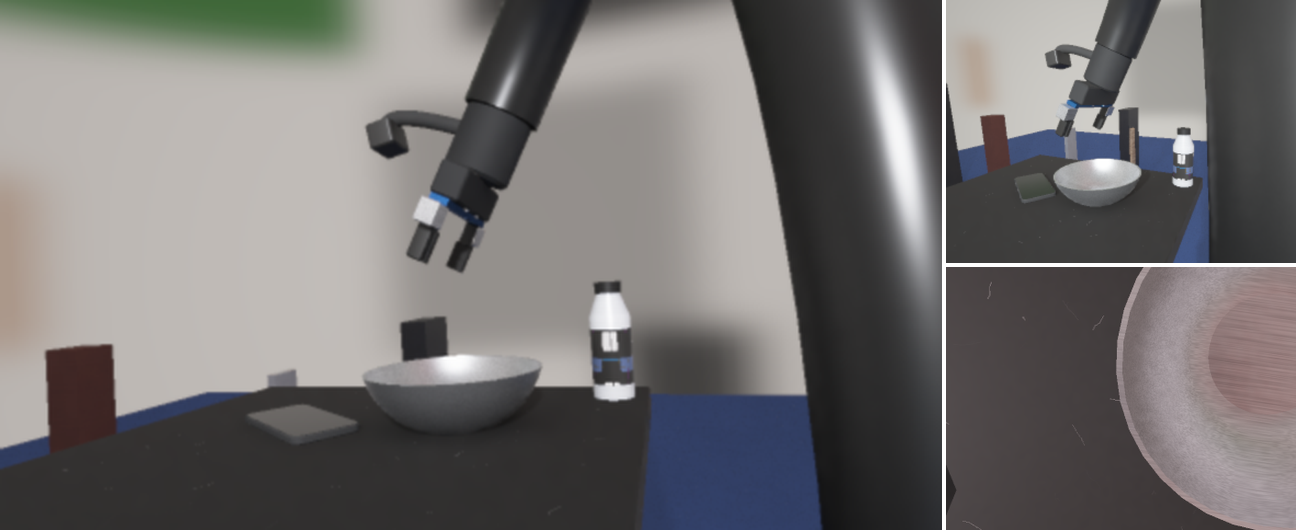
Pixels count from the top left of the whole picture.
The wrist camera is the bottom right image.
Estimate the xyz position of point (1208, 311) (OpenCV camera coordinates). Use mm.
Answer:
(52, -51, 241)

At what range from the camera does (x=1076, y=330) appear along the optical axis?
0.256 m

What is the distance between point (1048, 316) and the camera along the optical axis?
0.256m

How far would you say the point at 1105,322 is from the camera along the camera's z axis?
0.254 meters

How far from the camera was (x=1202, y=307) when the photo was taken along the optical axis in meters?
0.239

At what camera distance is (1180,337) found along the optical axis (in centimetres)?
24.0

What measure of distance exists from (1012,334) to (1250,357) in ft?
0.488

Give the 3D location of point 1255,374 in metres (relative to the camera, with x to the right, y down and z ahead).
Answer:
(0.082, -0.015, 0.248)

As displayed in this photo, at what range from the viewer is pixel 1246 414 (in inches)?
9.95

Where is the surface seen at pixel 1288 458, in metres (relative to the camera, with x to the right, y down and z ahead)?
(0.101, 0.036, 0.243)

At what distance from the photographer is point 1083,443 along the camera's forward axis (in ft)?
0.888

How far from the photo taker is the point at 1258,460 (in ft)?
0.801

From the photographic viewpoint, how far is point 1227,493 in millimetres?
227
